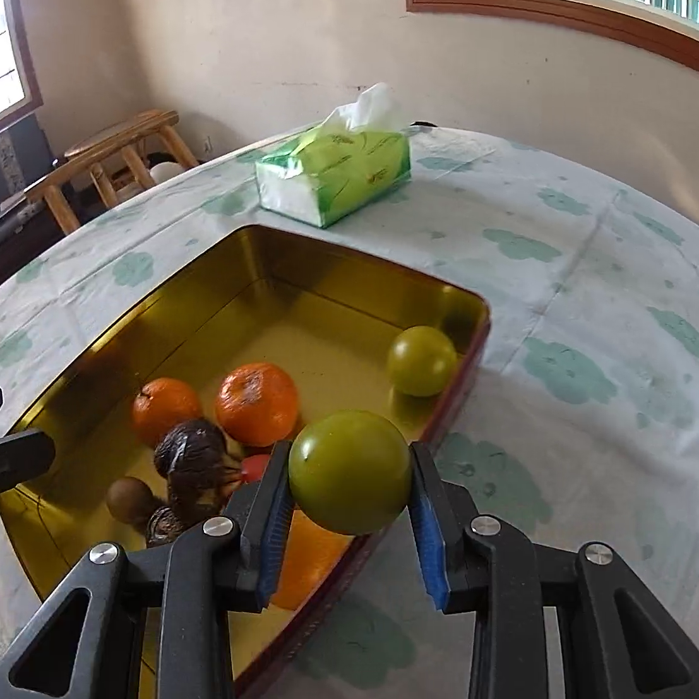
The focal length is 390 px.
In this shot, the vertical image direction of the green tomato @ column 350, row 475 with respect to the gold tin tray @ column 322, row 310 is down.
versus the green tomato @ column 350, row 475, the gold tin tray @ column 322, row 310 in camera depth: farther
